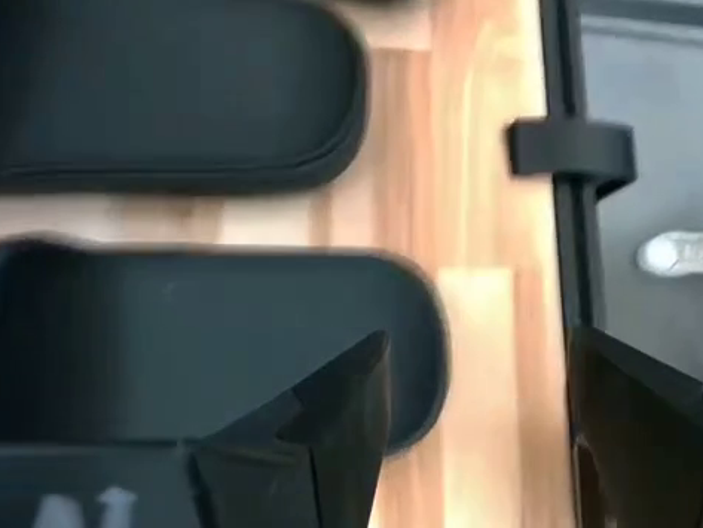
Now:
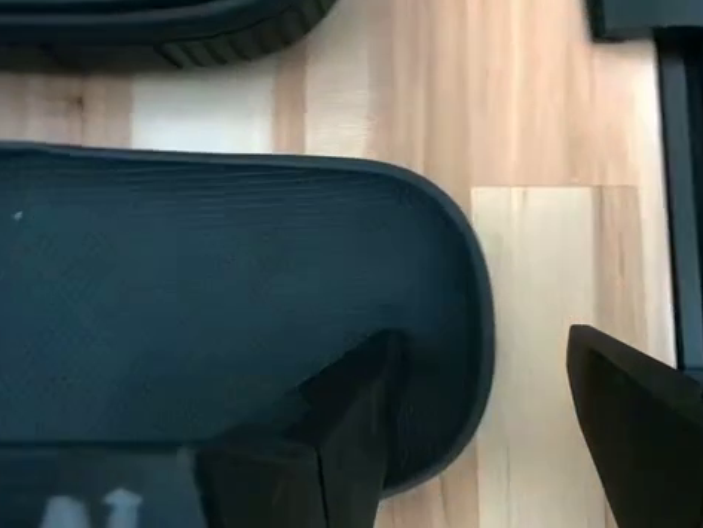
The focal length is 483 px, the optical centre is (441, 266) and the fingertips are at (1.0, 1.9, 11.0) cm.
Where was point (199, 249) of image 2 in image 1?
[265, 312]
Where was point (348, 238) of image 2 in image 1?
[360, 303]
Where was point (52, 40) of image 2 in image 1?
[196, 185]
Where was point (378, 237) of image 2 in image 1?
[378, 302]
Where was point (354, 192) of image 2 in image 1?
[364, 275]
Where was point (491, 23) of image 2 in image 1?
[448, 165]
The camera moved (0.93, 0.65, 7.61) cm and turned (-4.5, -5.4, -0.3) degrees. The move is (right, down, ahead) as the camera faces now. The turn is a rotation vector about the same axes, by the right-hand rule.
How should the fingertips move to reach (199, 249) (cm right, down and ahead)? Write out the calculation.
In image 1: (265, 312)
Lens distortion: small
With the camera's turn undone = (265, 312) rotated by (4.5, 5.4, 0.3) degrees = (316, 272)
Parallax in x = 316 - 199 = 117 px
Pixels from centre = 316 - 441 = -125 px
Depth = (focal length × move right - pixels from centre × move ahead) / parallax = (483 × 0.93 - (-125) × 7.61) / 117 = (449.19 - (-951.25)) / 117 = 1400.44 / 117 = 12.0 cm
Right of the camera = (x - centre x) × depth / focal length = (199 - 441) × 12.0 / 483 = -6.0 cm
Down from the camera = (y - centre y) × depth / focal length = (249 - 266) × 12.0 / 483 = -0.4 cm
From the fingertips = (right, down, depth) - fingertips = (-6.0, -0.4, 12.0) - (1.0, 1.9, 11.0) = (-7.0, -2.3, 1.0) cm
Between the fingers? no
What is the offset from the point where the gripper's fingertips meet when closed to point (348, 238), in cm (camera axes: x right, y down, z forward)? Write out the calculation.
In image 1: (360, 303)
Lens distortion: small
With the camera's turn undone = (360, 303) rotated by (4.5, 5.4, 0.3) degrees = (406, 264)
Parallax in x = 406 - 348 = 58 px
Pixels from centre = 406 - 441 = -35 px
Depth = (focal length × move right - pixels from centre × move ahead) / parallax = (483 × 0.93 - (-35) × 7.61) / 58 = (449.19 - (-266.35)) / 58 = 715.54 / 58 = 12.3 cm
Right of the camera = (x - centre x) × depth / focal length = (348 - 441) × 12.3 / 483 = -2.4 cm
Down from the camera = (y - centre y) × depth / focal length = (238 - 266) × 12.3 / 483 = -0.7 cm
From the fingertips = (right, down, depth) - fingertips = (-2.4, -0.7, 12.3) - (1.0, 1.9, 11.0) = (-3.4, -2.6, 1.3) cm
Between the fingers? no
